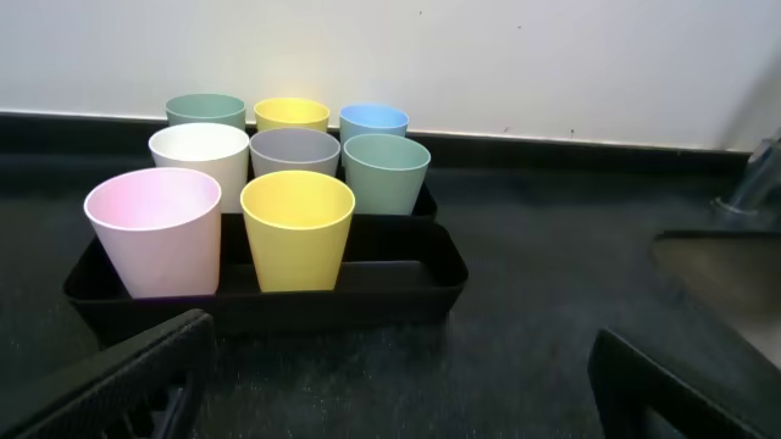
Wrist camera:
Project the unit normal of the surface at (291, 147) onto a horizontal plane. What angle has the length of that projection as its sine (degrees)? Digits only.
76
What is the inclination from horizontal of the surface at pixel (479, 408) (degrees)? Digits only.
0
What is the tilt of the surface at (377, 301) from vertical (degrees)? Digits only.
3
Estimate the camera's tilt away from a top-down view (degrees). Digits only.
57
